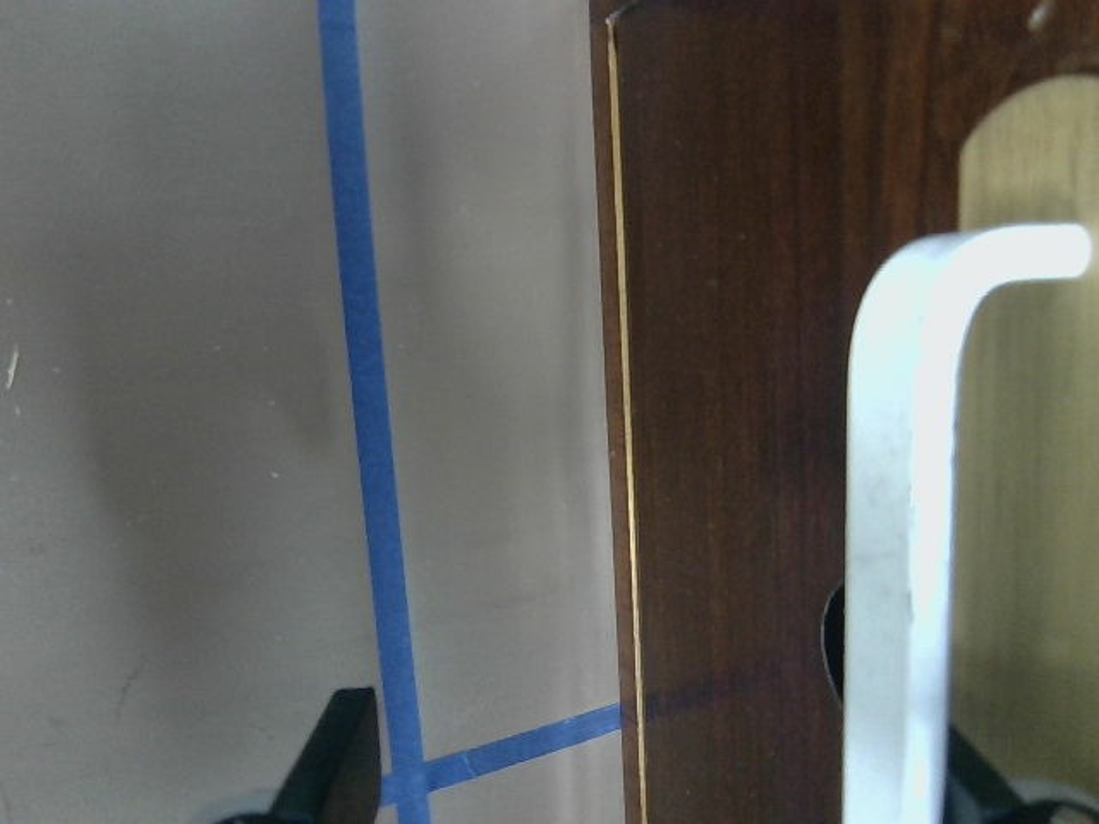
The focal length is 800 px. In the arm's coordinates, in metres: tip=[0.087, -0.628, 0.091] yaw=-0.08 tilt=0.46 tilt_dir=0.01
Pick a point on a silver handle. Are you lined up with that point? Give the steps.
Silver handle: at (893, 514)
Spot straight below the gripper: (457, 581)
Error right in the picture ~ 0.022 m
Error up in the picture ~ 0.044 m
Picture right, in the arm's axes = (cos(yaw), sin(yaw)) = (cos(-0.08), sin(-0.08)) = (0.997, -0.080)
Picture up, in the arm's axes = (-sin(yaw), cos(yaw)) = (0.080, 0.997)
Move = error right * picture right + error up * picture up = 0.022 * (0.997, -0.080) + 0.044 * (0.080, 0.997) = (0.025, 0.042) m
Goal = tip + move = (0.087, -0.628) + (0.025, 0.042) = (0.112, -0.586) m
Length of the move = sqrt(0.025**2 + 0.042**2) = 0.049 m
Lined up (within 0.02 m)? 0.049 >= 0.02, so no
